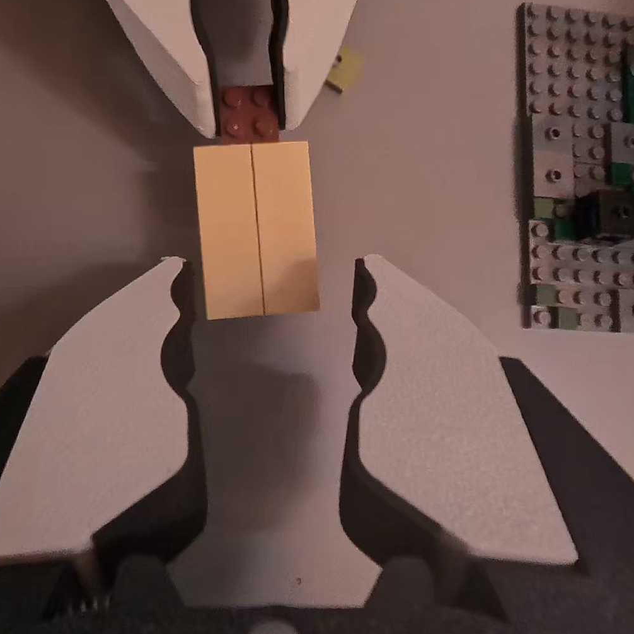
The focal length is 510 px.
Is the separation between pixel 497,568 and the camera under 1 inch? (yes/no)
No.
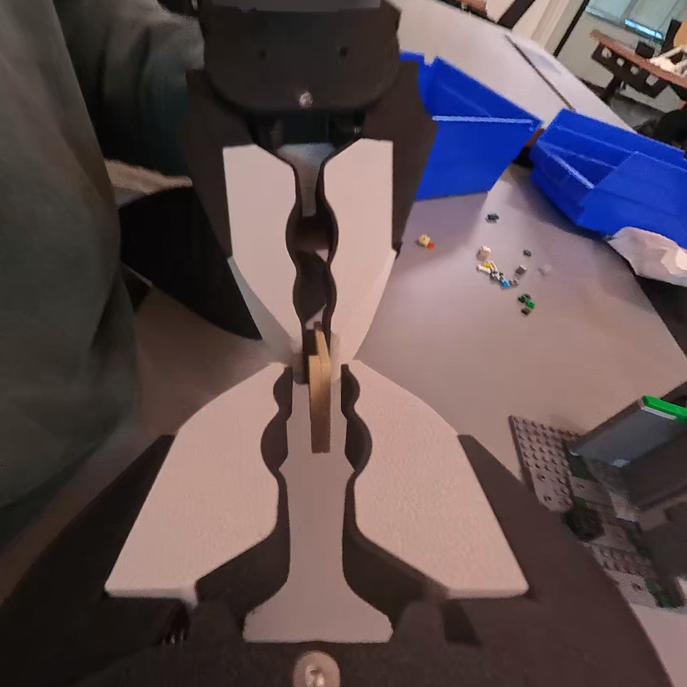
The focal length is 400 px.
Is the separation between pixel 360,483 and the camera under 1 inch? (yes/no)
No.
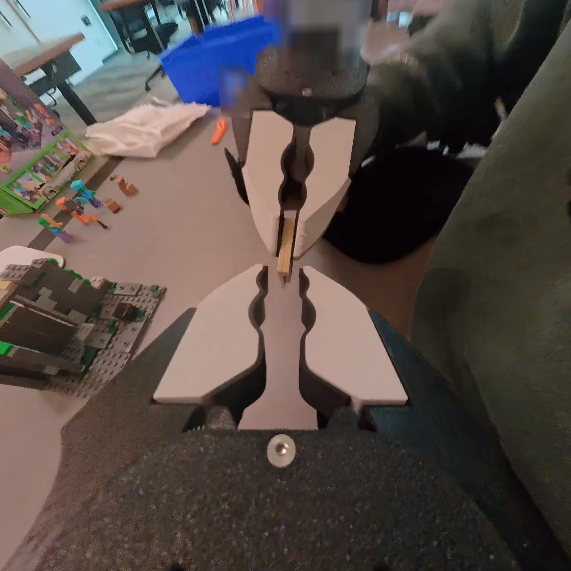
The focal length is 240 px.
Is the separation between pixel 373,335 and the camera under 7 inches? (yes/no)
Yes.
